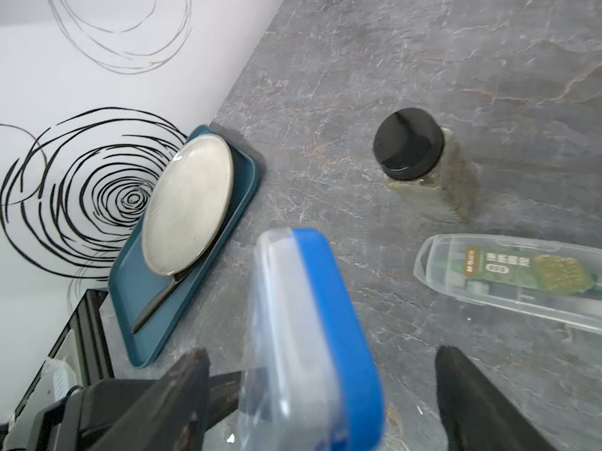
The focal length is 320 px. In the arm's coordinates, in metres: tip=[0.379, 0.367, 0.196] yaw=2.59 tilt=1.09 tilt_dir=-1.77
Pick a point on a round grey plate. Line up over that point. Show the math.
Round grey plate: pixel (187, 204)
Spot straight below the gripper: (460, 373)
Error right in the image ≈ -0.352 m
Error up in the image ≈ 0.205 m
Image right, in the arm's axes = (cos(yaw), sin(yaw)) = (cos(2.59), sin(2.59)) = (-0.852, 0.524)
Image up, in the arm's axes = (-sin(yaw), cos(yaw)) = (-0.524, -0.852)
Move = error right × image right + error up × image up = -0.352 × (-0.852, 0.524) + 0.205 × (-0.524, -0.852) = (0.192, -0.359) m
Target = tip + move = (0.379, 0.367) + (0.192, -0.359) = (0.571, 0.008) m
Distance to move = √(0.192² + (-0.359)²) = 0.407 m
Already lined up (within 0.02 m)? 0.407 ≥ 0.02, so no
